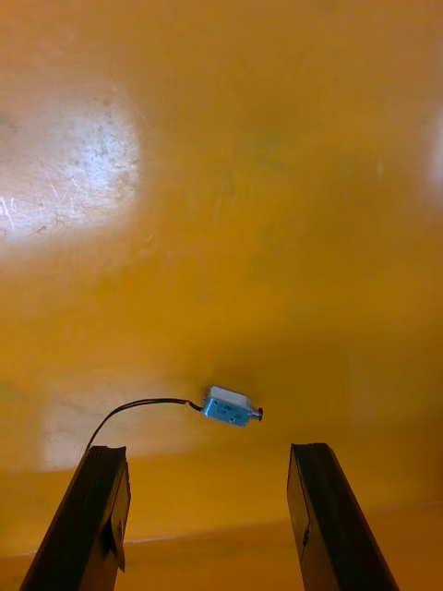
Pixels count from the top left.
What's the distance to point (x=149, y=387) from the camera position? approximately 167 millimetres
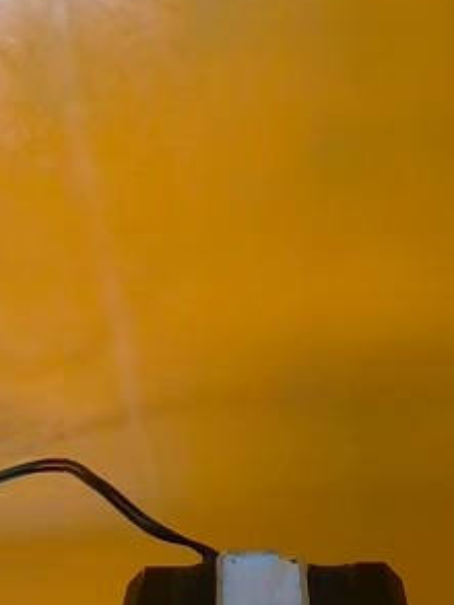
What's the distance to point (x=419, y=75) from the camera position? approximately 115 millimetres
